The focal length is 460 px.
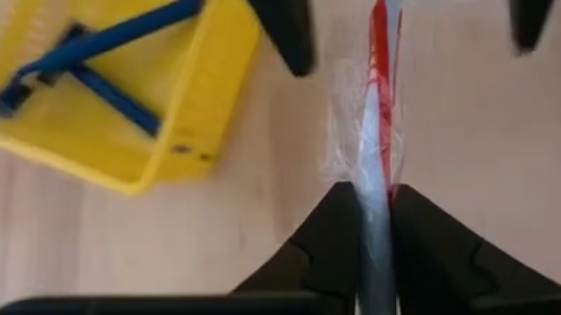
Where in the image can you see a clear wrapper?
(374, 83)

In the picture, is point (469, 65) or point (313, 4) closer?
point (469, 65)

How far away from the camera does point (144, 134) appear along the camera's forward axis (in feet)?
0.79

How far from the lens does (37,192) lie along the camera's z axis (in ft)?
0.87

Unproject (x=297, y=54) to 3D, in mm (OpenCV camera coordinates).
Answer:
(4, -23, 102)

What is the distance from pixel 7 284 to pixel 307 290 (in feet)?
0.82

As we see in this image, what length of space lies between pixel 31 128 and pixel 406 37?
18.7cm

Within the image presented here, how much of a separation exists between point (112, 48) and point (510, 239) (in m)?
0.21

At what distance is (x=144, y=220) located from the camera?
23.4 cm

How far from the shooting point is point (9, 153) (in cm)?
27.9

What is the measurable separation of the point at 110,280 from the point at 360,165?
17.3cm

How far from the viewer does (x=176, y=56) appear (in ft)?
0.80

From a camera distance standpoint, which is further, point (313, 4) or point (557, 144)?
point (313, 4)

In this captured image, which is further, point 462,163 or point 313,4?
point 313,4

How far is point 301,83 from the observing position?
215 millimetres

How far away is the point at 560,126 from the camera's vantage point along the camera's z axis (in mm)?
167

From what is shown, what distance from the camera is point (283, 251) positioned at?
7.4 cm

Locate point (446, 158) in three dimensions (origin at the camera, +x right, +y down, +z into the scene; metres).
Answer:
(0.068, 0.000, 0.182)
